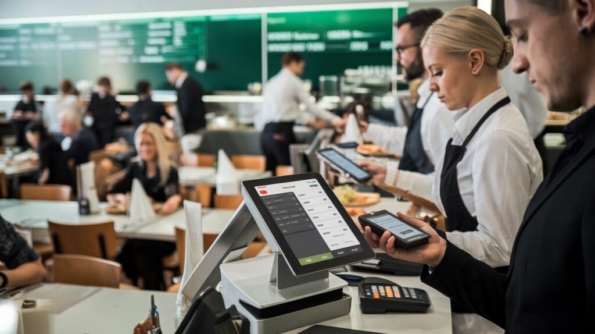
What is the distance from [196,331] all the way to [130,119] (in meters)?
7.99

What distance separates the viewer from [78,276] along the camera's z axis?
2.49 meters

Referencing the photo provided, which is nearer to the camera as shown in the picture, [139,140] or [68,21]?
[139,140]

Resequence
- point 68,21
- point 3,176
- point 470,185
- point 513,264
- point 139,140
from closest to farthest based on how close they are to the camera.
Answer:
point 513,264 < point 470,185 < point 139,140 < point 3,176 < point 68,21

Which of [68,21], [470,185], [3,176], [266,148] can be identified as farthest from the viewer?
[68,21]

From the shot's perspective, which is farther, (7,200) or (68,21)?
(68,21)

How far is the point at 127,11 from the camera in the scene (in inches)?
386

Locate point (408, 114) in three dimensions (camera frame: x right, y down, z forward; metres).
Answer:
(0.98, -0.46, 4.79)

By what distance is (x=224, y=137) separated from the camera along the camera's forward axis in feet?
25.5

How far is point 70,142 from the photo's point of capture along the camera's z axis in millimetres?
6383

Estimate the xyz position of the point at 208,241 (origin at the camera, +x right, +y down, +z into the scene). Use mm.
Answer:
(-469, 392, 2867)

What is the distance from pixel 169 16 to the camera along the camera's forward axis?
9711 mm

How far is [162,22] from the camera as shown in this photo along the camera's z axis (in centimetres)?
988

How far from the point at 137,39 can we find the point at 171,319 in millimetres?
9290

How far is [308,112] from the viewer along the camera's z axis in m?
7.75

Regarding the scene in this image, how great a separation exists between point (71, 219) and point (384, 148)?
2.29 metres

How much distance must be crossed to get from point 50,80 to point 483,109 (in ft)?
35.6

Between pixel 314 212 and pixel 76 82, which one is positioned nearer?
pixel 314 212

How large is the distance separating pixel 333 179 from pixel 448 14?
59.0 inches

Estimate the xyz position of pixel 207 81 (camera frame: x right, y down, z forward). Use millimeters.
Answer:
(-1619, -1535, 9711)

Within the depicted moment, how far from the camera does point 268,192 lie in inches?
52.9

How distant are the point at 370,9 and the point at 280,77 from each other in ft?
8.77

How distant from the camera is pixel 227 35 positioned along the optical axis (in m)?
9.48
